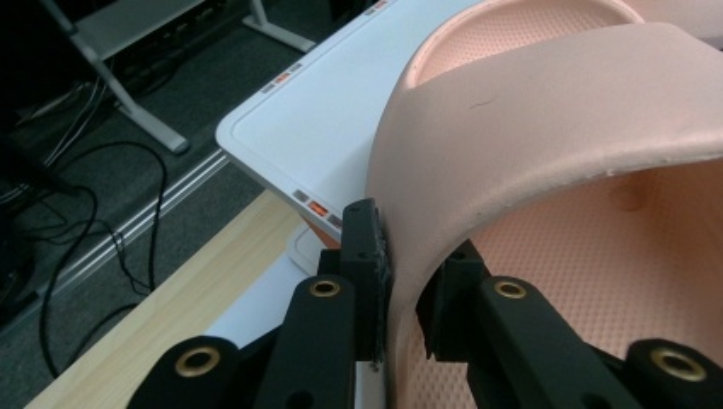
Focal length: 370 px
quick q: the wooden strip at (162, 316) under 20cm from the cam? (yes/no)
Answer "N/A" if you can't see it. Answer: no
